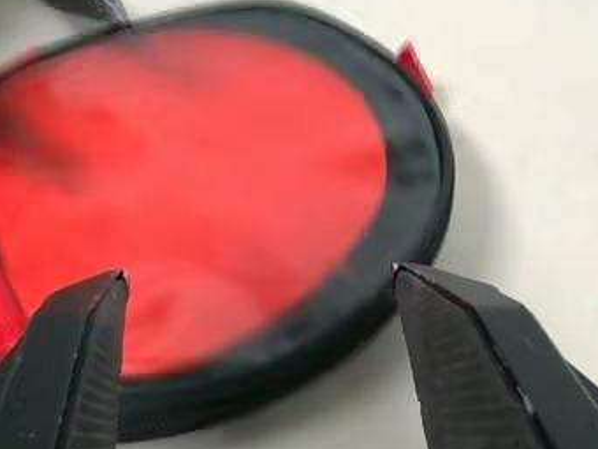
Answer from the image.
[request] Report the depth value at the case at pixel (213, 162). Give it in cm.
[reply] 21.2
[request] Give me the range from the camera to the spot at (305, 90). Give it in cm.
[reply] 23.1
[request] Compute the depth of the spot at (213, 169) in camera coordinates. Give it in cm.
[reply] 21.0
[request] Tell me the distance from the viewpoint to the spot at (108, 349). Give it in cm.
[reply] 8.3
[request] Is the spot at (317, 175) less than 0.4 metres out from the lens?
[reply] Yes.
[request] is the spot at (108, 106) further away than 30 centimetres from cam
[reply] No.
